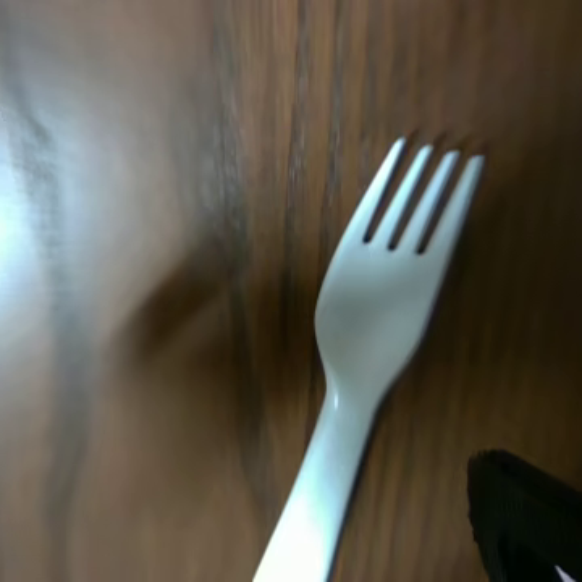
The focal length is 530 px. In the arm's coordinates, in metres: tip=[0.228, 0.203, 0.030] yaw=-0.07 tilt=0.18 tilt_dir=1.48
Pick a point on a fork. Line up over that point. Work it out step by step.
Fork: pixel (380, 285)
Going straight down, the gripper lands at: (214, 379)
Gap right in the picture ≈ 0.039 m
Gap up in the picture ≈ 0.026 m
Picture right, in the arm's axes = (cos(yaw), sin(yaw)) = (cos(-0.07), sin(-0.07)) = (0.998, -0.070)
Picture up, in the arm's axes = (-sin(yaw), cos(yaw)) = (0.070, 0.998)
Move = gap right × picture right + gap up × picture up = 0.039 × (0.998, -0.070) + 0.026 × (0.070, 0.998) = (0.041, 0.023) m
Goal = tip + move = (0.228, 0.203) + (0.041, 0.023) = (0.269, 0.226) m
Distance to move = √(0.041² + 0.023²) = 0.047 m
Lined up already (within 0.02 m)? 0.047 ≥ 0.02, so no
